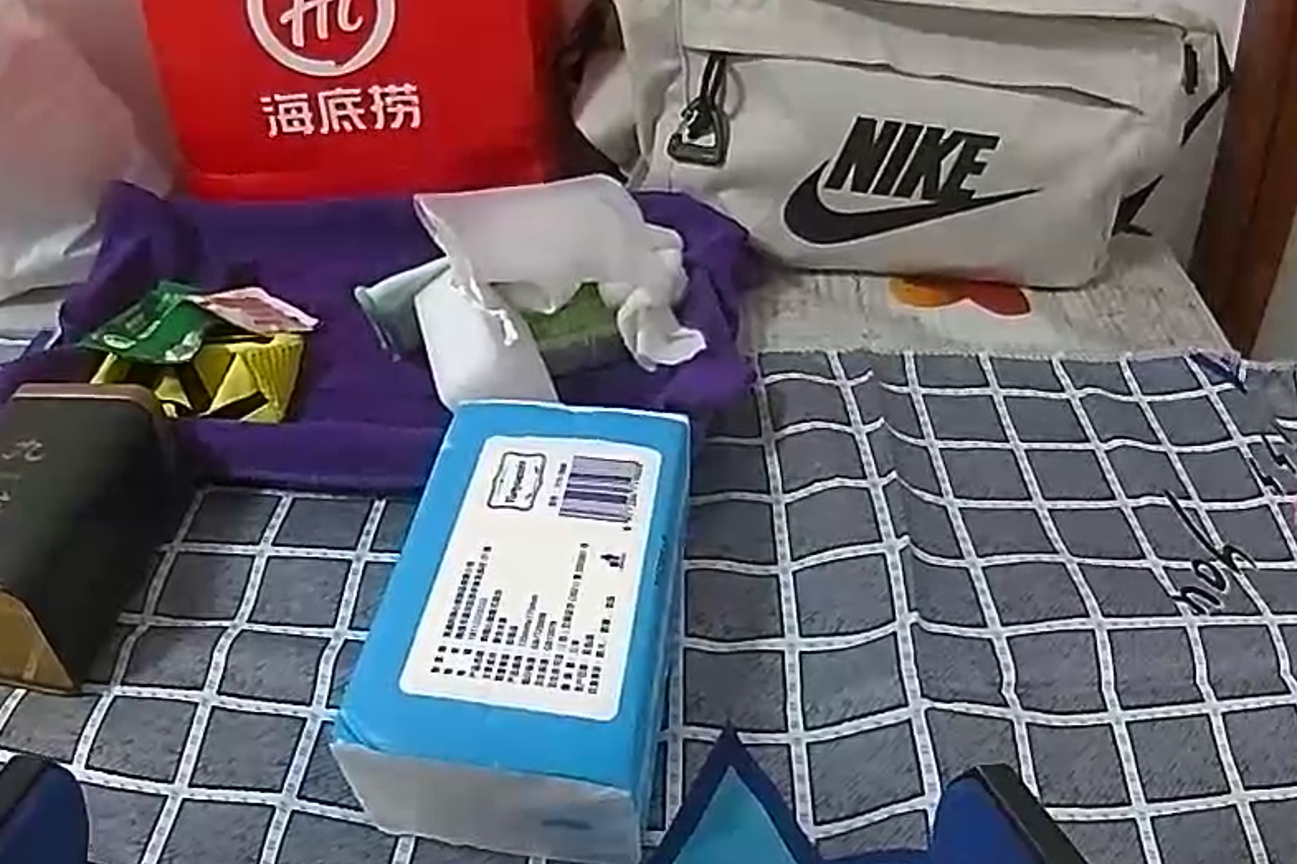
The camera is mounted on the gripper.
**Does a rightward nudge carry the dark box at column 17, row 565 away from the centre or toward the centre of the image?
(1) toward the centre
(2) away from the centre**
1

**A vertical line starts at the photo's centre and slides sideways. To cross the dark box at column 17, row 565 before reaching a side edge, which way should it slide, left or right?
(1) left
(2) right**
1

